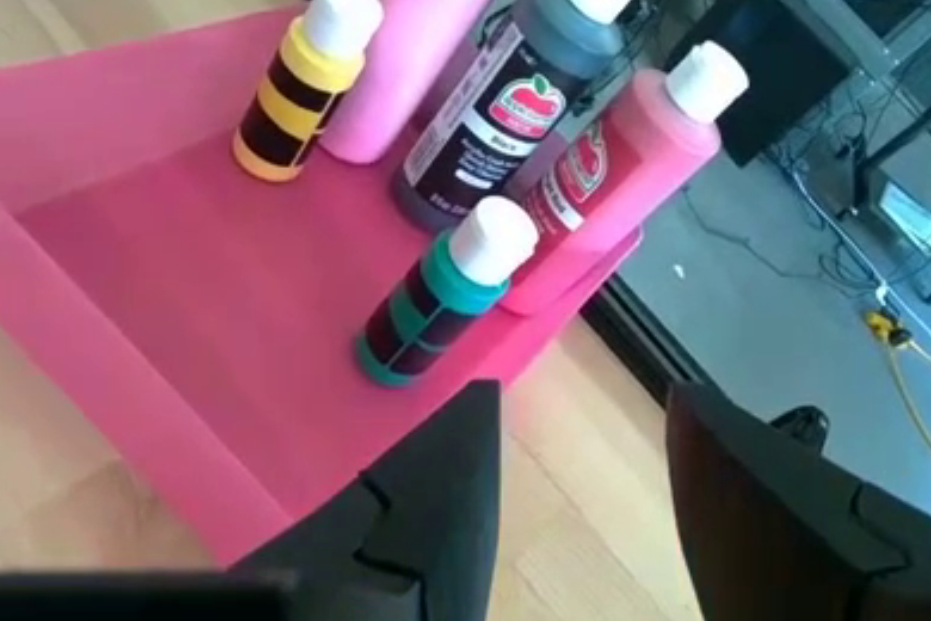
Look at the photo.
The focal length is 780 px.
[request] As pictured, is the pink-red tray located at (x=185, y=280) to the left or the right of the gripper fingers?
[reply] left
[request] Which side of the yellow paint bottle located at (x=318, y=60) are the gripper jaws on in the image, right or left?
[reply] right
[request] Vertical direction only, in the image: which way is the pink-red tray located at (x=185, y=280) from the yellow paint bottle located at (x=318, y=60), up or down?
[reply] down
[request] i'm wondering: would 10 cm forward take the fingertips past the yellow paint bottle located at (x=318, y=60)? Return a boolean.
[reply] false
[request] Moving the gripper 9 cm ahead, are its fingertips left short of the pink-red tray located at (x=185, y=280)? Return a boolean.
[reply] true
